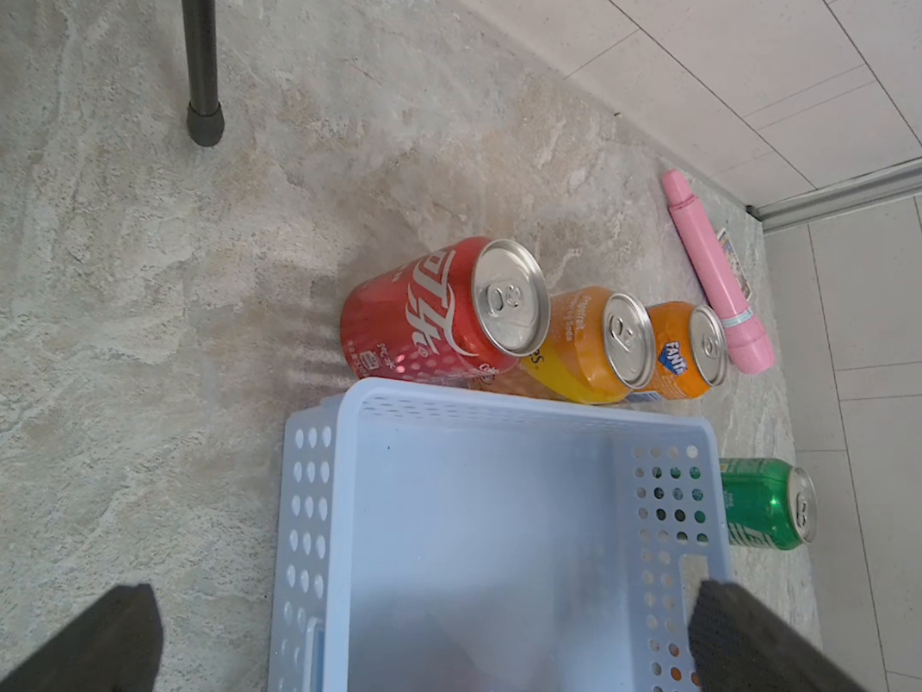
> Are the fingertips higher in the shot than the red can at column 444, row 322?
No.
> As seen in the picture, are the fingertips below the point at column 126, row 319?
Yes.
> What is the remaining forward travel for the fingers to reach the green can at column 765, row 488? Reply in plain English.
The along-axis distance from the fingertips to the green can at column 765, row 488 works out to 0.26 m.
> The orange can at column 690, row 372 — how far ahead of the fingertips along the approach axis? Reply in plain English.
Moving straight along its axis, the tool tip reaches the level of the orange can at column 690, row 372 after 0.25 m.
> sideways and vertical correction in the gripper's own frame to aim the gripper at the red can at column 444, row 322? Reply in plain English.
Aligning the claw with the red can at column 444, row 322 in gripper coordinates takes 0.01 m right and 0.05 m down.
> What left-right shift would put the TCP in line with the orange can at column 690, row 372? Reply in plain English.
In the left-right direction, the orange can at column 690, row 372 is displaced from the claw by 0.17 m right.
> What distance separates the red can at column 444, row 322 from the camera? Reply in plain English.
The photo places the red can at column 444, row 322 at a depth of 0.27 m.
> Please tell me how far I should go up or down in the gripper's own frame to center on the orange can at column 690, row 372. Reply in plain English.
In the tool frame, the vertical correction needed to align with the orange can at column 690, row 372 is 0.14 m down.
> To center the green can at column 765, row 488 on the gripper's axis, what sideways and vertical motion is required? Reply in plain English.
The in-plane displacement from the gripper axis to the green can at column 765, row 488 amounts to 0.25 m right and 0.24 m down.
